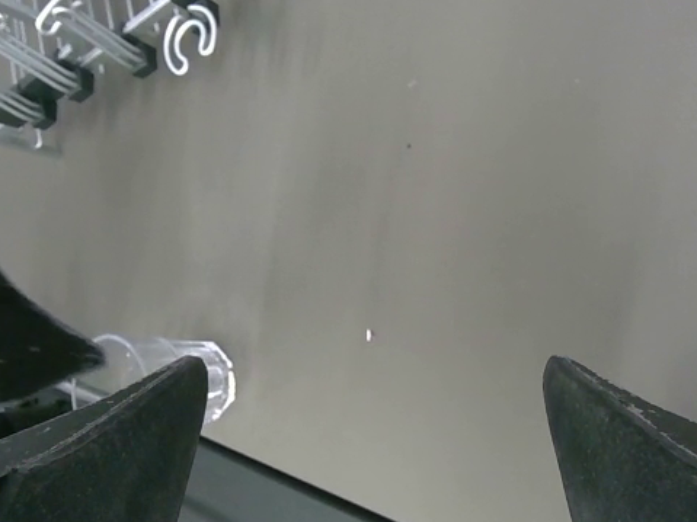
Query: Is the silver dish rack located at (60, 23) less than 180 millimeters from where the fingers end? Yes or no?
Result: no
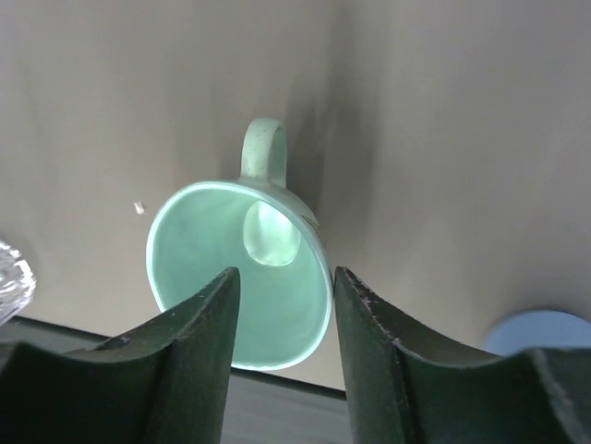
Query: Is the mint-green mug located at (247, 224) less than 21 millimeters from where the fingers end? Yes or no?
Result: no
